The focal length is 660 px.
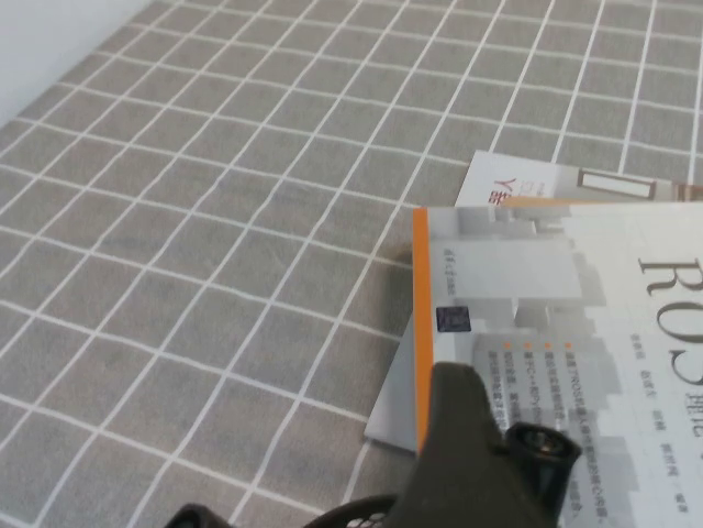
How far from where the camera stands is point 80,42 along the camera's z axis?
1.757 ft

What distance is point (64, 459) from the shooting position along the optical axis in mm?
298

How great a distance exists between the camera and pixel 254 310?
34.6cm

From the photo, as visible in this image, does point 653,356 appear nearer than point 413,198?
Yes

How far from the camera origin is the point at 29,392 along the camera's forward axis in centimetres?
32.5

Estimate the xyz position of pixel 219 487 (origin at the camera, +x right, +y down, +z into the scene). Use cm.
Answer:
(-5.3, 9.1, 28.2)

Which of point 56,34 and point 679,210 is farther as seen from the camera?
point 56,34

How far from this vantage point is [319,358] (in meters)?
0.322

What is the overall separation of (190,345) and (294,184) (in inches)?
5.07

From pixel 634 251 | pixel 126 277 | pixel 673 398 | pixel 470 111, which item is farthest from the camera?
pixel 470 111

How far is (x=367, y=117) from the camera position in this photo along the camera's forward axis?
17.85 inches

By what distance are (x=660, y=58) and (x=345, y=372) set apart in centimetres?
33.2

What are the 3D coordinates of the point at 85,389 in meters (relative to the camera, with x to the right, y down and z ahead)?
(-0.125, 0.056, 0.323)

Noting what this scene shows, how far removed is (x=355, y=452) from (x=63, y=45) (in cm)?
41.0

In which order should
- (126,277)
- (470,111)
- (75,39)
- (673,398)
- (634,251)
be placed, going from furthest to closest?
(75,39), (470,111), (126,277), (634,251), (673,398)

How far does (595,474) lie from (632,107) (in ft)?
0.911

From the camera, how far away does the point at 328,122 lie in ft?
1.487

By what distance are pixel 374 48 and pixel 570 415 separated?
0.344 metres

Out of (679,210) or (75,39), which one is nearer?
(679,210)

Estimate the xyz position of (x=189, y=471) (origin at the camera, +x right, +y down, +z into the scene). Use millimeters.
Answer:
(-67, 86, 289)

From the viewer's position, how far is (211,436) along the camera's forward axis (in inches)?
11.77

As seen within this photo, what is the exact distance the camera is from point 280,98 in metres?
0.478

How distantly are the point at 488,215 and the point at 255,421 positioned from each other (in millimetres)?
155
